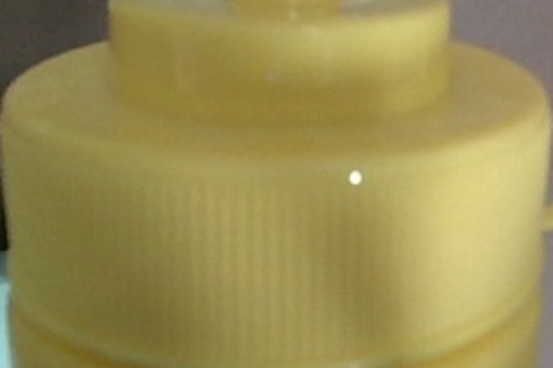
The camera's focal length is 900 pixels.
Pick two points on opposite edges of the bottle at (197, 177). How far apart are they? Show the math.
Real size ~ 5.6 cm
Edges: (3, 177), (547, 177)
Apparent size = 547 - 3 = 544 px
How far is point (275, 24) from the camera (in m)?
0.079
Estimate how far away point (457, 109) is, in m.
0.090
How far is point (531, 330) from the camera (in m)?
0.102
